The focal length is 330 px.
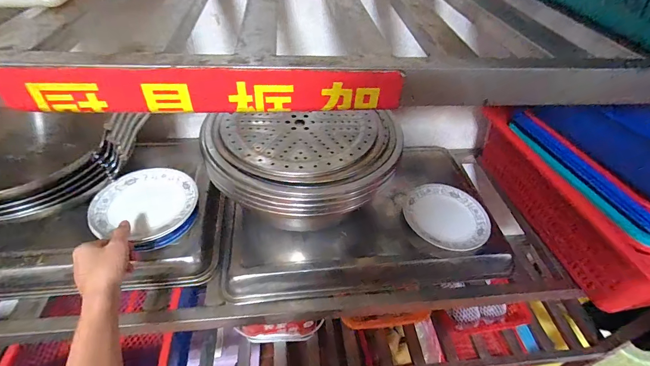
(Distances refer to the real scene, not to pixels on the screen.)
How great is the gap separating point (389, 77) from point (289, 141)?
312 mm

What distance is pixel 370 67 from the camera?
0.29 metres

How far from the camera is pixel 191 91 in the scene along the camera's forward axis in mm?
282

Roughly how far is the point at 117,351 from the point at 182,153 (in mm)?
563

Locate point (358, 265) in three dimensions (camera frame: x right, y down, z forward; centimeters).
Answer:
(7.1, 17.6, 70.6)

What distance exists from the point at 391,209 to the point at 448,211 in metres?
0.12

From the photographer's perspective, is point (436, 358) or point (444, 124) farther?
point (436, 358)

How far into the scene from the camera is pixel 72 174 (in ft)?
1.85

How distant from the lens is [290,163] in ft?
1.75

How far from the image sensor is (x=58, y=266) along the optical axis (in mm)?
561

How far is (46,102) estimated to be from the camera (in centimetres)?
27.3

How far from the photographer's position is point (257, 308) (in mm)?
600

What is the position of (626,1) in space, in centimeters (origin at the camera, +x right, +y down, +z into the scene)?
(32.4, -19.5, 35.4)

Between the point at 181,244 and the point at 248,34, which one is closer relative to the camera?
the point at 248,34

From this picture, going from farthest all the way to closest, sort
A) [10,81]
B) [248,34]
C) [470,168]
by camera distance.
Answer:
1. [470,168]
2. [248,34]
3. [10,81]

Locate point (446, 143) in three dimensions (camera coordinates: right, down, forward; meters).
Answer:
(0.348, -0.112, 0.948)

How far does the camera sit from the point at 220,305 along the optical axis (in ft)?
1.95

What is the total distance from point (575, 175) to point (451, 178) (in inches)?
9.18

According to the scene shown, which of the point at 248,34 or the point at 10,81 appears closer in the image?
the point at 10,81

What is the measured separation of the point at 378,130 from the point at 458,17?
0.22 metres

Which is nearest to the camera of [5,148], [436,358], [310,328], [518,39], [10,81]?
[10,81]

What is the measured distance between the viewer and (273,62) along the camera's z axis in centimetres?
28.2

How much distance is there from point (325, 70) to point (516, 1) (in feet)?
1.41
